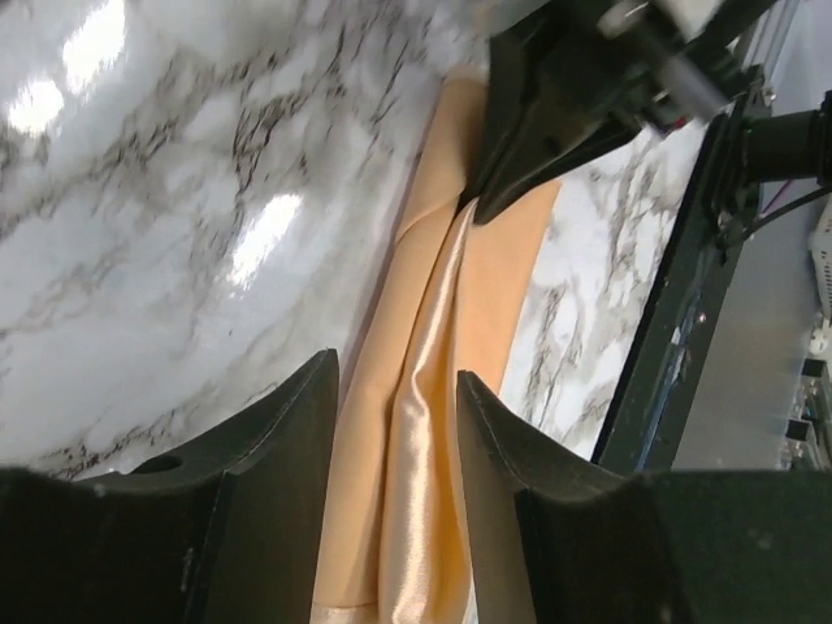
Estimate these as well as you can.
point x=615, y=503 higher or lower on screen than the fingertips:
lower
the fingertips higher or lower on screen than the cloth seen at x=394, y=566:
higher
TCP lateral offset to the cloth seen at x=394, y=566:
left: 4 millimeters
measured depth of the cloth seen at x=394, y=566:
200 millimeters
